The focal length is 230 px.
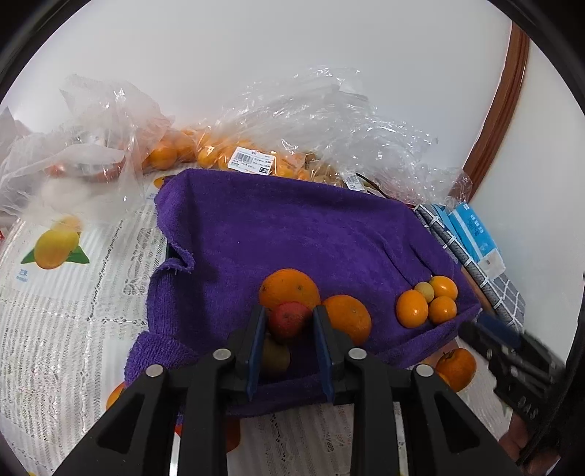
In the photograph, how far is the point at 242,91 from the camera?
29.0cm

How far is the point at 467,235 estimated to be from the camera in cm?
33.8

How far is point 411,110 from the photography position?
367 mm

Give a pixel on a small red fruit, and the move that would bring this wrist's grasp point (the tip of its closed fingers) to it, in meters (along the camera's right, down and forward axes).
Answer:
[289,322], offset (0.001, 0.000, -0.019)

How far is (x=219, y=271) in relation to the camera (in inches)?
6.67

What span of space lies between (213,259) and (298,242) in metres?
0.086

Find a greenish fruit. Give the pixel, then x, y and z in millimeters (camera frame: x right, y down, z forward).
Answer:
(274, 353), at (-8, 54, 115)

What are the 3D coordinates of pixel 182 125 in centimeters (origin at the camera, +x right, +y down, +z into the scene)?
(-17.1, -20.8, 29.2)

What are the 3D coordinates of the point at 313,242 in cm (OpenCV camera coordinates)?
(2.5, -1.2, 22.9)

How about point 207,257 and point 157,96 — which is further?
point 157,96

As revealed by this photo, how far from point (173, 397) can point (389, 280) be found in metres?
0.226

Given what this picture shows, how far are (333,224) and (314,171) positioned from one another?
0.100m

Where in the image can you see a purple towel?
(293, 227)

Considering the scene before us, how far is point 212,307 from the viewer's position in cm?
14.6

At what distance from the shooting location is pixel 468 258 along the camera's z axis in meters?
0.258

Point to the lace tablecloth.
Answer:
[73, 311]

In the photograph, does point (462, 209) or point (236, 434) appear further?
point (462, 209)

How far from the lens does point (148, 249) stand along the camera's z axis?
0.540ft

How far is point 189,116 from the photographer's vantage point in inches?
11.61

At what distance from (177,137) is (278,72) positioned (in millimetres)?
194

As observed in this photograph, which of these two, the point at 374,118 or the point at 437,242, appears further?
the point at 374,118
